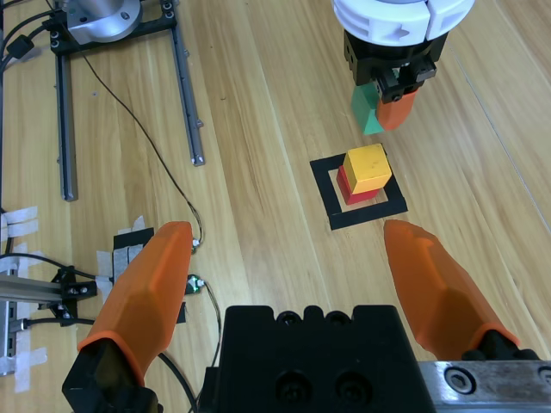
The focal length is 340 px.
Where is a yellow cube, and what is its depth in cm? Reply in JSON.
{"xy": [366, 165], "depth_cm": 37.2}
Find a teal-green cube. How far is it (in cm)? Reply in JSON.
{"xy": [364, 96], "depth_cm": 29.7}
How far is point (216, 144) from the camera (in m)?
0.485
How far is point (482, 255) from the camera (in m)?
0.408
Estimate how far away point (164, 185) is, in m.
0.472
